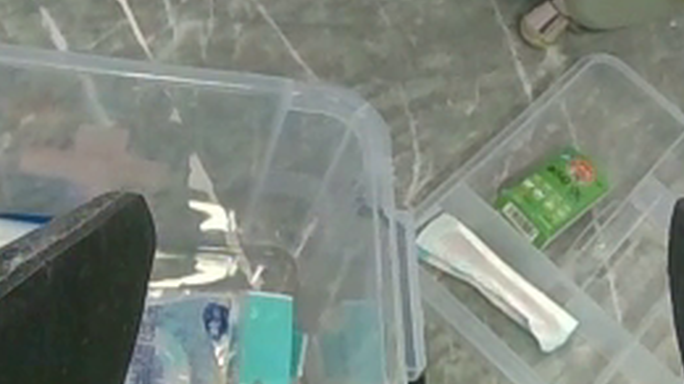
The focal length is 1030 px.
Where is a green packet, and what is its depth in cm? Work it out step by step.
Pixel: (545, 198)
Opposite edges: (532, 170), (574, 221)
Size in pixels = √((574 − 532)² + (221 − 170)²) = 66 px
Physical size ≈ 3.4 cm
Depth = focal length × physical size / size in pixels = 1030 × 3.4 / 66 = 53.1 cm
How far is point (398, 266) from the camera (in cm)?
37.1
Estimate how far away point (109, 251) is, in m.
0.130
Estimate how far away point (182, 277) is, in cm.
46.1
